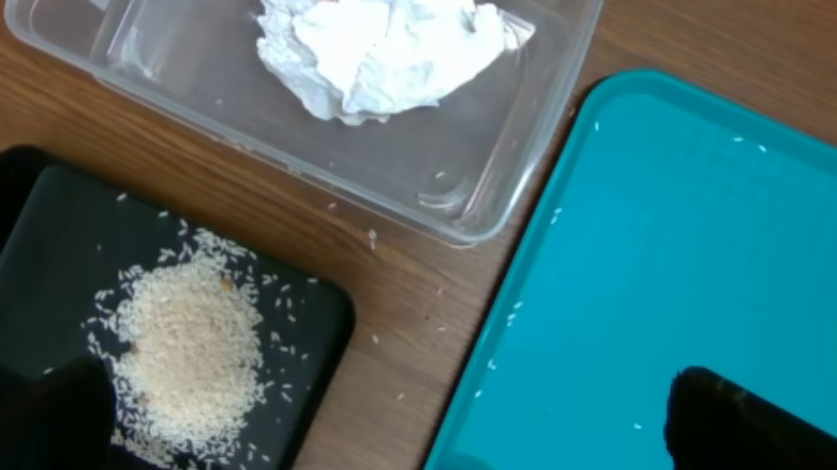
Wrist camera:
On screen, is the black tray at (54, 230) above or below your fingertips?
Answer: above
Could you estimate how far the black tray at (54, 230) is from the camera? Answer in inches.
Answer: 16.7 inches
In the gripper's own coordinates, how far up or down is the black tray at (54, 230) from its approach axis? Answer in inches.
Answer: down by 5.7 inches
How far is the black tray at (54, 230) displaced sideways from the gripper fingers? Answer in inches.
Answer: left by 9.7 inches
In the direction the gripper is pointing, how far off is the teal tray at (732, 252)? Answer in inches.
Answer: 11.3 inches
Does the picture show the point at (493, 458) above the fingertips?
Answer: no
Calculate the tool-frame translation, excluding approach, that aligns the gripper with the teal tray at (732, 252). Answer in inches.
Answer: right by 9.8 inches, down by 6.2 inches
